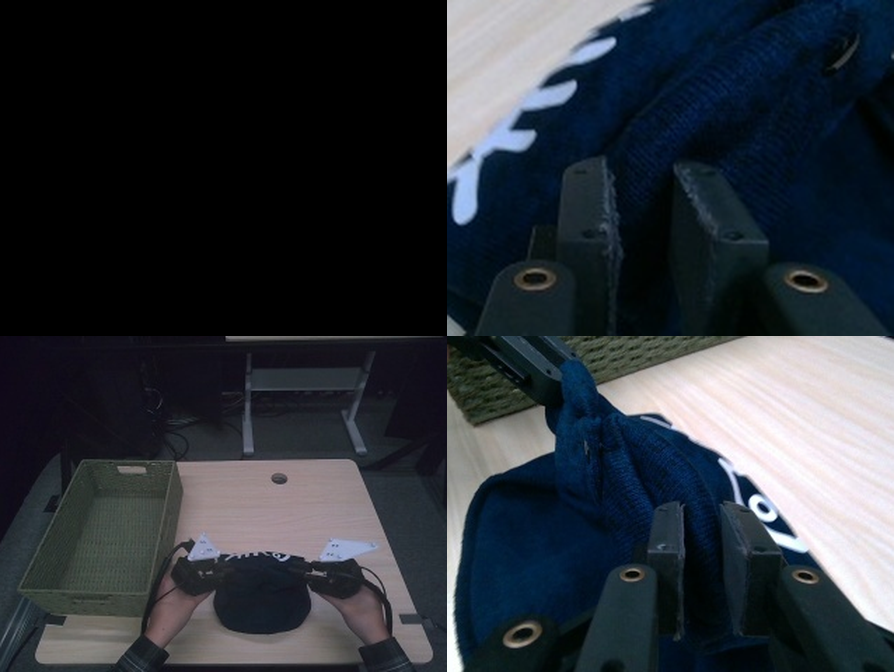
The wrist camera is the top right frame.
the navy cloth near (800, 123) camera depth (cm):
14.2
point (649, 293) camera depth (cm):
10.3
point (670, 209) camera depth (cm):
10.2
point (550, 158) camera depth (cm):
15.5
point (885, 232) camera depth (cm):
22.6
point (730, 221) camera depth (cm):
7.9
